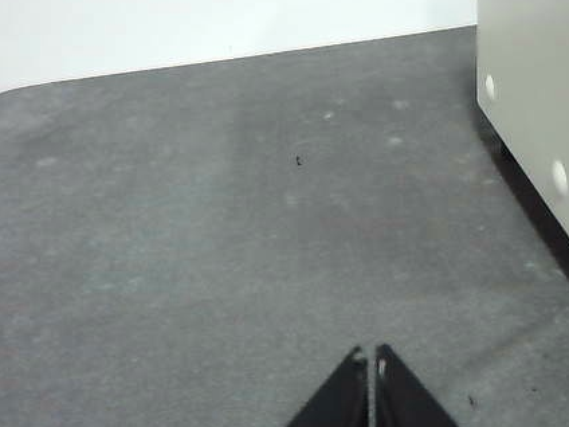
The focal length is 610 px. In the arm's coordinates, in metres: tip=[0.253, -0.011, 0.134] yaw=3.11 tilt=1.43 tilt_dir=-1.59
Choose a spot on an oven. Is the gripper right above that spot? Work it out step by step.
Oven: pixel (564, 71)
Spot straight below the gripper: below the picture
Gap right in the picture ≈ 0.087 m
Gap up in the picture ≈ 0.167 m
Picture right, in the arm's axes = (cos(yaw), sin(yaw)) = (cos(3.11), sin(3.11)) = (-1.000, 0.032)
Picture up, in the arm's axes = (-sin(yaw), cos(yaw)) = (-0.032, -1.000)
Move = gap right * picture right + gap up * picture up = 0.087 * (-1.000, 0.032) + 0.167 * (-0.032, -1.000) = (-0.092, -0.164) m
Goal = tip + move = (0.253, -0.011) + (-0.092, -0.164) = (0.161, -0.175) m
Length of the move = sqrt((-0.092)^2 + (-0.164)^2) = 0.188 m
Lined up (within 0.02 m)? 0.188 >= 0.02, so no
